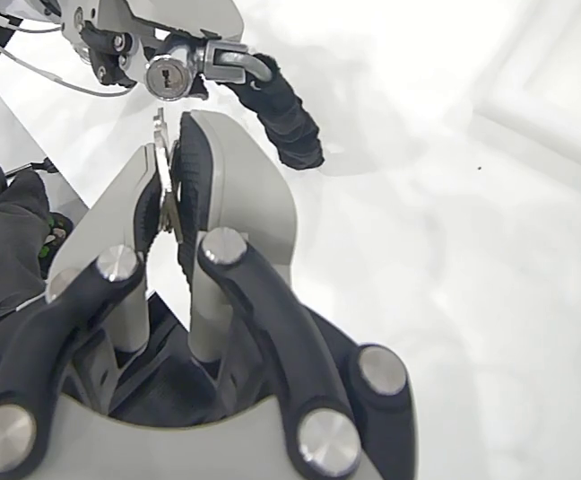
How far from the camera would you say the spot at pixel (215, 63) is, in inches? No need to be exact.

6 in

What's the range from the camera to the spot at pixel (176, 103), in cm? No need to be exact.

45 cm

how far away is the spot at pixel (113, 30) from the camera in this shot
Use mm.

191 mm

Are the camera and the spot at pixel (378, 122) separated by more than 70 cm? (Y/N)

N

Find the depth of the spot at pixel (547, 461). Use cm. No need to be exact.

42 cm

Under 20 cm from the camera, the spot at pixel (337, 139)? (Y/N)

N

